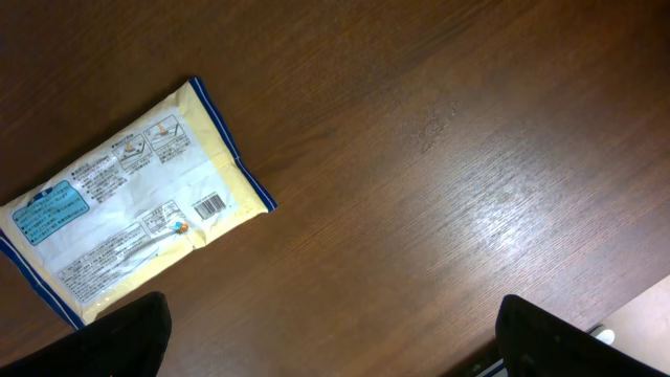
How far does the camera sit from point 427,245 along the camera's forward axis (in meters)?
0.367

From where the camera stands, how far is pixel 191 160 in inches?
11.82

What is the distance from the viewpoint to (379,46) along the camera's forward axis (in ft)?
1.055

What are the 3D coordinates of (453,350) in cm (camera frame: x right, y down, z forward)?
(14.3, 19.1, 39.7)

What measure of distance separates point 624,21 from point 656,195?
0.635 ft

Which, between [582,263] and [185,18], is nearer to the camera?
[185,18]

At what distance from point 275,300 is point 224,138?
7.03 inches

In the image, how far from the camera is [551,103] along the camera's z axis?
1.136ft

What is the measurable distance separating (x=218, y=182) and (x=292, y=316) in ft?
0.557

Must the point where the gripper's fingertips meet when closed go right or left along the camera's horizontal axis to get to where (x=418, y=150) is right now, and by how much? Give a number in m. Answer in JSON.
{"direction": "right", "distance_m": 0.088}

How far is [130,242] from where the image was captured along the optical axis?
0.307 meters

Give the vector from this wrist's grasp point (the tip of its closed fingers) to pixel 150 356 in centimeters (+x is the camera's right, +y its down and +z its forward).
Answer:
(-4.6, 0.8, -0.9)

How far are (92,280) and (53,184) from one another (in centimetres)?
9.2

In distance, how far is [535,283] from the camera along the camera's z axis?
0.388 m

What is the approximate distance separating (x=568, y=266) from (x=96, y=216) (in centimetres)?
49.4

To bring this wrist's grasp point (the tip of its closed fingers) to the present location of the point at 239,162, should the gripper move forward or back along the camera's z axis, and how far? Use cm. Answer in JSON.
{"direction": "forward", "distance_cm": 21.9}

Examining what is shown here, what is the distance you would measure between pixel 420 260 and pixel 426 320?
0.249ft

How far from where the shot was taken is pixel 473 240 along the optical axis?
1.215 ft

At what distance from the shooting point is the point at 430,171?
35.0 cm

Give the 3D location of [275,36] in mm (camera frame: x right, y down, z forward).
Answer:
(-52, -140, 312)

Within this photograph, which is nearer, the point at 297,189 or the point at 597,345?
the point at 597,345

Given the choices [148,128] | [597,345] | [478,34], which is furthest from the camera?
[478,34]

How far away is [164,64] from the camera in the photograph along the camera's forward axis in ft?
1.014

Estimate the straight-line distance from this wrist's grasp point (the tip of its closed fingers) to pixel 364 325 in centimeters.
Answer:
31.2

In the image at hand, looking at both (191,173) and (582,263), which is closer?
(191,173)

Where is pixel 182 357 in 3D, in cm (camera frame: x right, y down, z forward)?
(-16.4, 18.7, 36.9)

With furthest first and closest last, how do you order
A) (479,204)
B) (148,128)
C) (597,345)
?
(479,204) > (148,128) > (597,345)
